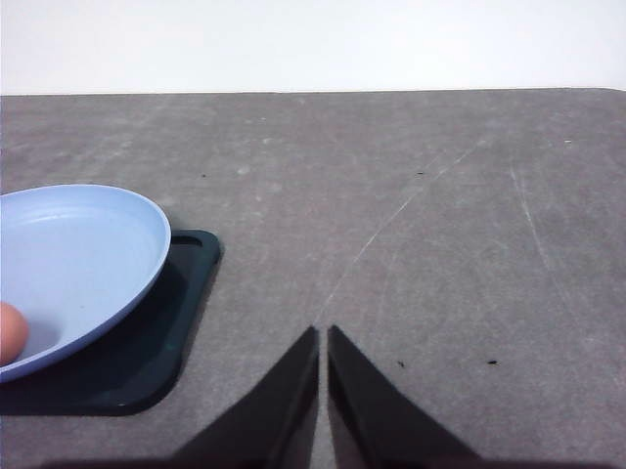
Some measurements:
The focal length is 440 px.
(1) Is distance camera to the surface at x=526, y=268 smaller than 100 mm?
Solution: No.
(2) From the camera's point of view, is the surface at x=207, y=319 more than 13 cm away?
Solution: Yes.
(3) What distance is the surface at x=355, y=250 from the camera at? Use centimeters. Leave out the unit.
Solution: 35.3
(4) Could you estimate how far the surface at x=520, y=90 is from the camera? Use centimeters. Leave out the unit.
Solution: 70.5
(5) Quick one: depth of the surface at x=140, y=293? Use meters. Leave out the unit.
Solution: 0.266
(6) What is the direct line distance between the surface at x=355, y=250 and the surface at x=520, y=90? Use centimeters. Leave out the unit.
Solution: 51.5
